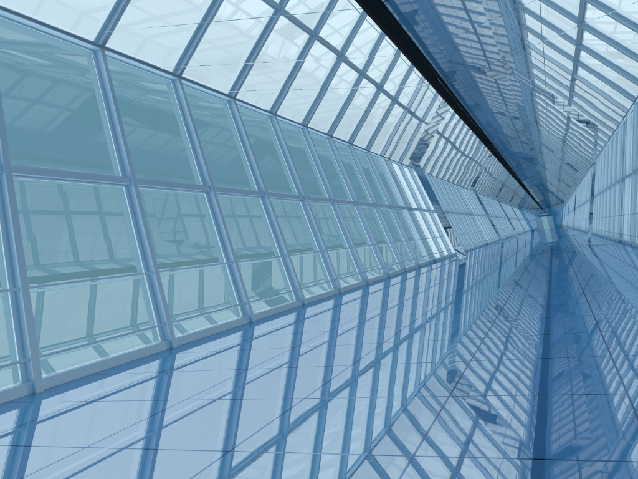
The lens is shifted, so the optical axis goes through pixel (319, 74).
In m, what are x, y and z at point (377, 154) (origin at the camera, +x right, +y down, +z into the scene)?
(2.42, 3.29, 21.89)

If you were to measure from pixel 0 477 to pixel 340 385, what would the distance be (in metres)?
2.16

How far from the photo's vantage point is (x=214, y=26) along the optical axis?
7140mm

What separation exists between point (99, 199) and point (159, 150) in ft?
24.5

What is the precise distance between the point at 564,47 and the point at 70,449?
367 inches

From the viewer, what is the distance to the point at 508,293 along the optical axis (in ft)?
27.0

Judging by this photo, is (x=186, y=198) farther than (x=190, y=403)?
Yes

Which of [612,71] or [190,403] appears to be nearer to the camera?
[190,403]

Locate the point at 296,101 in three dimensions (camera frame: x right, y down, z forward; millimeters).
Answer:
(-514, 596, 11927)

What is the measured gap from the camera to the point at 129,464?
2.80 meters

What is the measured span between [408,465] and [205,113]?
43.4 meters

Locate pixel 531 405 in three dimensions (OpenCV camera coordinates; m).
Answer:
(1.20, 1.87, 2.98)

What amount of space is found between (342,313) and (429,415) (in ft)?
17.9

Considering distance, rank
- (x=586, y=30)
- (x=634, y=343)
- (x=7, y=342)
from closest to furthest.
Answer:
(x=634, y=343) → (x=586, y=30) → (x=7, y=342)

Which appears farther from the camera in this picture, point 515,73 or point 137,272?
point 137,272

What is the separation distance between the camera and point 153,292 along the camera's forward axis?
703 centimetres

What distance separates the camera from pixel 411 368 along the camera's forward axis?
417cm

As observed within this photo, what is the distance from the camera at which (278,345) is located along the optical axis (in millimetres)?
5980

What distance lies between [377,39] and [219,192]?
444 cm

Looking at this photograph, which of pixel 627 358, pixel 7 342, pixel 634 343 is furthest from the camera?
pixel 7 342

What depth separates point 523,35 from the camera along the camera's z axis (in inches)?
333

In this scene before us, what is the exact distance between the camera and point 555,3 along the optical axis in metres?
7.64

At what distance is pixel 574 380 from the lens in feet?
11.0
